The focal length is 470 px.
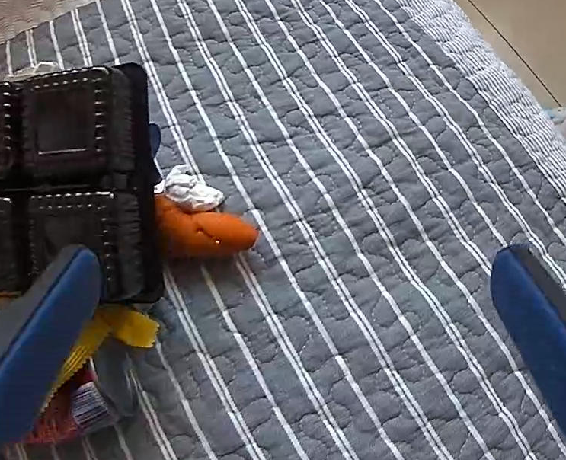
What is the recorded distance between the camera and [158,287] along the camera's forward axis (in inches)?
8.50

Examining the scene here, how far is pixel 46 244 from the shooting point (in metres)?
0.185

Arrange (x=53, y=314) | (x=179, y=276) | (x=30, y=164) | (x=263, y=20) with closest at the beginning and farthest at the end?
(x=53, y=314)
(x=30, y=164)
(x=179, y=276)
(x=263, y=20)

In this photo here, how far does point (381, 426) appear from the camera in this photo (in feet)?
0.788

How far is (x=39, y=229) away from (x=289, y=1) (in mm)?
267

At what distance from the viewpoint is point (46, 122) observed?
0.598ft

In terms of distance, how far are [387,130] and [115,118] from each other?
187 millimetres

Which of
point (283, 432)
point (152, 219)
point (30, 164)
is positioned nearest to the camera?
point (30, 164)

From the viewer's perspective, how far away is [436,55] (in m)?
0.329

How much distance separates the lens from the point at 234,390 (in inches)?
9.68

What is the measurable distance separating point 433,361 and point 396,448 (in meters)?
0.054

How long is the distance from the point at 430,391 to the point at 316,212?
0.127 meters

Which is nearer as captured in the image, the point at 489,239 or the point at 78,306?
the point at 78,306

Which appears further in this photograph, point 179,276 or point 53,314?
point 179,276

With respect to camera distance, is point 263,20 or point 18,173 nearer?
point 18,173

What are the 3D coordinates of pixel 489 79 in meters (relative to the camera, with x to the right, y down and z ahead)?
(0.159, -0.109, 0.321)

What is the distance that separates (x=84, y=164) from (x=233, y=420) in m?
0.152

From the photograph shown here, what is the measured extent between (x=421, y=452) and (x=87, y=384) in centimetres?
17.5

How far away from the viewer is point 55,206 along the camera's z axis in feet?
0.605

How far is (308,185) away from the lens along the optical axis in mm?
289

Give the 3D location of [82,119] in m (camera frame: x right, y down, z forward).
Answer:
(-0.085, -0.043, 0.182)

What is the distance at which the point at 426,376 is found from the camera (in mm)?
249

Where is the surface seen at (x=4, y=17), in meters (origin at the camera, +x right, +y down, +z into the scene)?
(-0.249, -0.171, 0.329)
